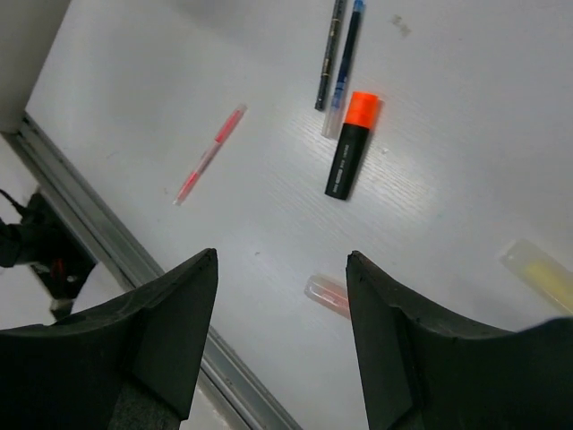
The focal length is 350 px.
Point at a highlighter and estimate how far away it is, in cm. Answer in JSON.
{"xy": [349, 146], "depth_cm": 34.0}
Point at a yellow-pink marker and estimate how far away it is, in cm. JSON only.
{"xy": [327, 296], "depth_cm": 34.7}
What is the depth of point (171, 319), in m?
0.095
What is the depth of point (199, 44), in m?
0.454
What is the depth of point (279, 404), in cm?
37.4
